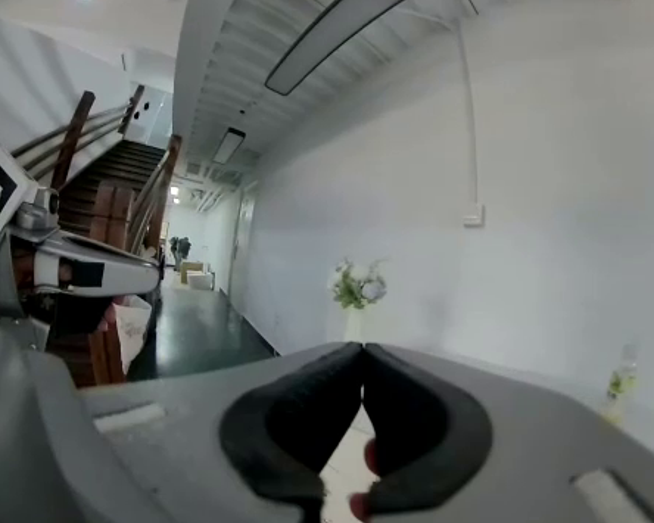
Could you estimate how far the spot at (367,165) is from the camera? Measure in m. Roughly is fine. Approximately 1.3 m.
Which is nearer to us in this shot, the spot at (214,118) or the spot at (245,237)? The spot at (214,118).
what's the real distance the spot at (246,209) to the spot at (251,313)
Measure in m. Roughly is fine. Approximately 1.7 m.
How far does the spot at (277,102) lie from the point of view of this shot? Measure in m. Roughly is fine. Approximately 2.0 m.
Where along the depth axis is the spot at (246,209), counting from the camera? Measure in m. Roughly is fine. Approximately 3.6 m.
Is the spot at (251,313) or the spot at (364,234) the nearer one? The spot at (364,234).
